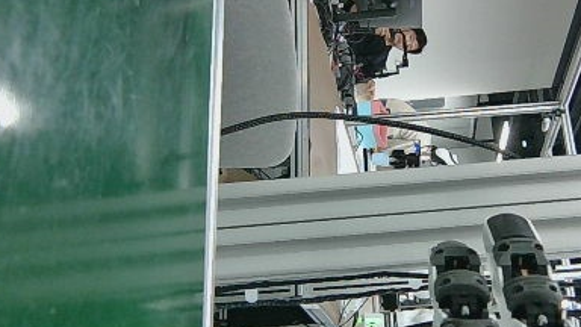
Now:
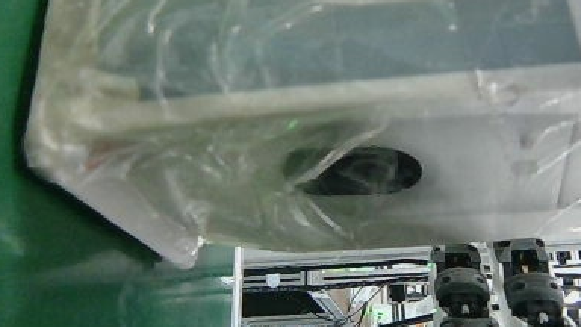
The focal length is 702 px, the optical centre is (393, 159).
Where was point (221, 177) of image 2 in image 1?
moved
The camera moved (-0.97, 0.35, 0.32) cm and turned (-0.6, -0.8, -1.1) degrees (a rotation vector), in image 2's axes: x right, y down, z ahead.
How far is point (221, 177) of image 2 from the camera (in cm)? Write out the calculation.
In image 1: it moved, so can't triangulate
Estimated depth ≈ 15.1 cm
